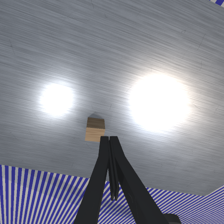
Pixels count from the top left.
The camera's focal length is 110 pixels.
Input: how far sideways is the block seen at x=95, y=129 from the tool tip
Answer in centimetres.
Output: Left by 1.2 centimetres
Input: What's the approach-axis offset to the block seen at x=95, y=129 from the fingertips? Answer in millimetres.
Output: 43 millimetres
